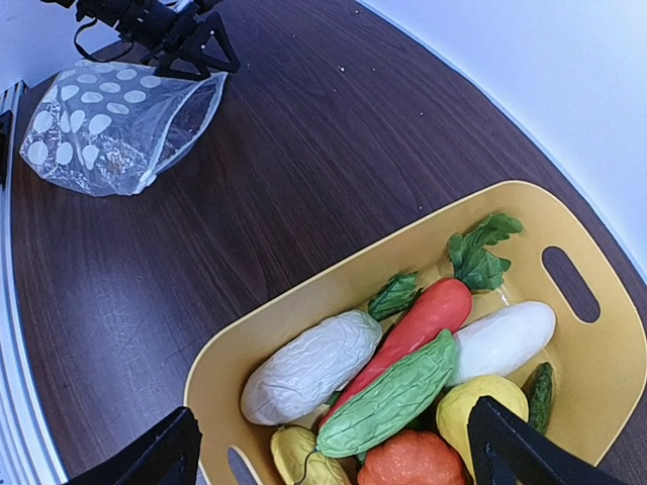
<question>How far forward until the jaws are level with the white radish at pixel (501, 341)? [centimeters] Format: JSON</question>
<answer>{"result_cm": 12.6}</answer>
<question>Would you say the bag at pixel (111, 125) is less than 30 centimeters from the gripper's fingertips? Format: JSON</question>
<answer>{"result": false}</answer>
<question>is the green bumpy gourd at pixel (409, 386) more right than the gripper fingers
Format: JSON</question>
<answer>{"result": true}</answer>
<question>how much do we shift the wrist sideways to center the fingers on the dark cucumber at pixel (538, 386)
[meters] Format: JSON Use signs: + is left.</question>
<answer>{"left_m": -0.188}</answer>
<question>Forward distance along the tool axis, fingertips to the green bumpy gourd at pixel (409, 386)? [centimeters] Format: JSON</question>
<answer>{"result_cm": 9.4}</answer>
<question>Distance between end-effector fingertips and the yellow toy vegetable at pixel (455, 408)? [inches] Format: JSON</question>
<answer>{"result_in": 6.0}</answer>
